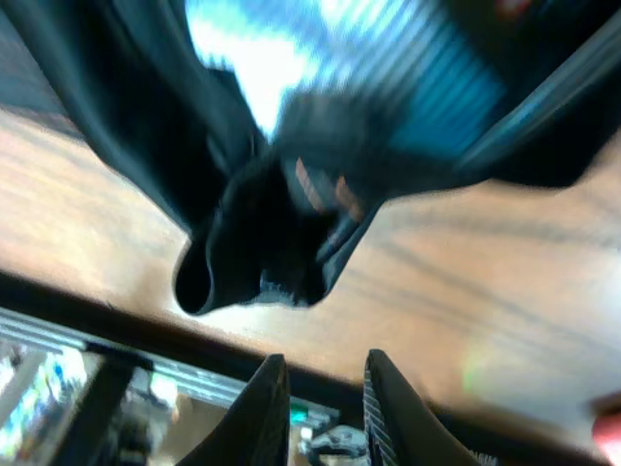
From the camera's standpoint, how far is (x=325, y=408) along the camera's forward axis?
0.29 metres

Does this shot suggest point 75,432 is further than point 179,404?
No

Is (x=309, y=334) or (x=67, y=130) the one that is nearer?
(x=67, y=130)

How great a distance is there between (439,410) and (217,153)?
258mm

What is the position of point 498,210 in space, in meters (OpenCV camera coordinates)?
(0.068, -0.008, 0.149)

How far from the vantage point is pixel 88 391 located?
10.77 inches

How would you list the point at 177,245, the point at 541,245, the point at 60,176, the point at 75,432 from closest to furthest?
1. the point at 541,245
2. the point at 60,176
3. the point at 177,245
4. the point at 75,432

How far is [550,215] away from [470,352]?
112 mm

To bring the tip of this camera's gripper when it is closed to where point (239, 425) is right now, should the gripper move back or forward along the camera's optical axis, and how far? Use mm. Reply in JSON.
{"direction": "back", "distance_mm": 32}

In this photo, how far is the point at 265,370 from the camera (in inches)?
3.23

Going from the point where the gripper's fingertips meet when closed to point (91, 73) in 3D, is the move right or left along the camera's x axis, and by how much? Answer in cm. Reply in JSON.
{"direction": "left", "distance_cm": 6.6}

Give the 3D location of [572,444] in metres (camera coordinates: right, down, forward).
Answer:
(0.198, 0.159, 0.308)

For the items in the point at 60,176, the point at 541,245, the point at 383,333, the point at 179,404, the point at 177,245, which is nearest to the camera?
the point at 541,245

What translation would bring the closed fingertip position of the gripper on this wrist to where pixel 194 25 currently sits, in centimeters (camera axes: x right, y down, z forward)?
(-3.4, -9.0, 1.8)

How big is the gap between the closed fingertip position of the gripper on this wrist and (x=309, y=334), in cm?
15.6

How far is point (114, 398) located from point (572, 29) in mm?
304

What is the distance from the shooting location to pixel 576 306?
18.3cm

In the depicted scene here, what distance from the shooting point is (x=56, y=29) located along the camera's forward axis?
11.3 centimetres

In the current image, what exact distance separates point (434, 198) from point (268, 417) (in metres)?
0.11

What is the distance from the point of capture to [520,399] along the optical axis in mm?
265

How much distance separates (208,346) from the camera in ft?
0.93

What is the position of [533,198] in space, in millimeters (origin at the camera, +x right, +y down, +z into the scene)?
(77, -12, 142)

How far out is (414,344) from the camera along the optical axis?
0.23 m

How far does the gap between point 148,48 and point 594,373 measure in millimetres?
262

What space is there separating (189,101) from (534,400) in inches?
10.56

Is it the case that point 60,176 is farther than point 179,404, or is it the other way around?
point 179,404

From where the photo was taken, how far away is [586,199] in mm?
138
